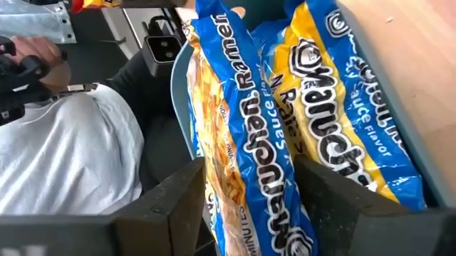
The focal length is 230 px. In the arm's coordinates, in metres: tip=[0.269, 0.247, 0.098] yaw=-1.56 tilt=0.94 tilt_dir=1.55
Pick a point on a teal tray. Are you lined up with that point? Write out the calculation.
Teal tray: at (257, 13)
Where the gripper would land if it went straight down: (251, 168)
Offset right in the image: about -0.050 m (measured in the arm's xy plane; from this camera angle, the point appears right of the landing spot)
Offset up in the image: about 0.075 m
Image right, in the arm's axes = (cos(yaw), sin(yaw)) = (cos(-1.56), sin(-1.56)) = (0.011, -1.000)
Image up, in the arm's axes = (-sin(yaw), cos(yaw)) = (1.000, 0.011)
Move = offset right * image right + offset up * image up = -0.050 * (0.011, -1.000) + 0.075 * (1.000, 0.011) = (0.074, 0.051) m
Target = tip + move = (0.269, 0.247) + (0.074, 0.051) = (0.343, 0.298) m
Length of the move = sqrt(0.074^2 + 0.051^2) = 0.090 m
Lined up (within 0.02 m)? 0.090 >= 0.02, so no
